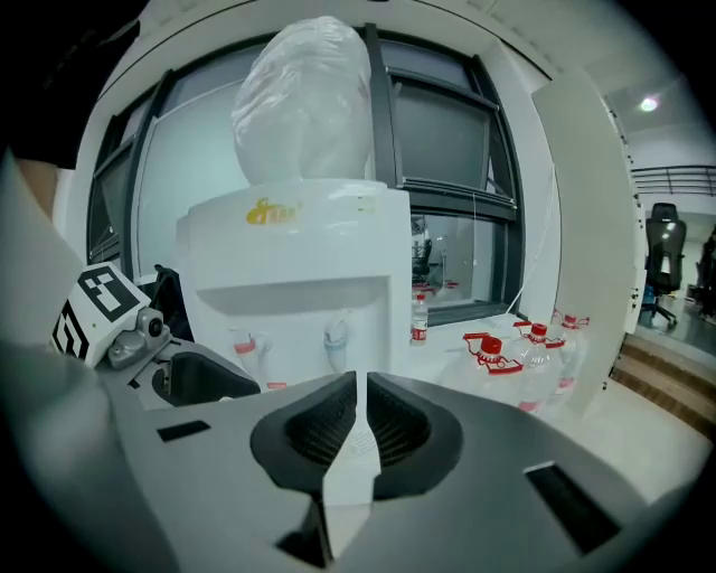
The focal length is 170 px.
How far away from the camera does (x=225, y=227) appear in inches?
6.23

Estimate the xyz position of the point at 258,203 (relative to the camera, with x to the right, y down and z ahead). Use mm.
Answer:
(-112, -93, 159)

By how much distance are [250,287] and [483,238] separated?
1508 mm

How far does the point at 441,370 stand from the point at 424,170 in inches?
41.02

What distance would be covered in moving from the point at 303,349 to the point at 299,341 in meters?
0.014

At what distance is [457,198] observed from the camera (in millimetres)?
785

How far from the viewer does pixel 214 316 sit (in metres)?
0.202

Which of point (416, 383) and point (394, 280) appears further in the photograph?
point (394, 280)

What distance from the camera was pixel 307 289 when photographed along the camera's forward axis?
21.7cm

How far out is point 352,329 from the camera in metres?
0.235

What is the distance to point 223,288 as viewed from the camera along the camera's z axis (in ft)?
0.559

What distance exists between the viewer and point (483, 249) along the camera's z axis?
1.165 m

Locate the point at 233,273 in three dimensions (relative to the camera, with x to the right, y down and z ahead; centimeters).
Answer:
(-14.7, -1.6, 16.8)

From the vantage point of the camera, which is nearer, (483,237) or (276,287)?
(276,287)

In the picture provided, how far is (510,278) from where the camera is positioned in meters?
0.993

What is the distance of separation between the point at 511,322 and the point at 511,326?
0.190ft

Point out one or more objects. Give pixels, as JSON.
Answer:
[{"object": "water dispenser", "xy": [295, 246]}]

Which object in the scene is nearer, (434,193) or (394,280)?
(394,280)
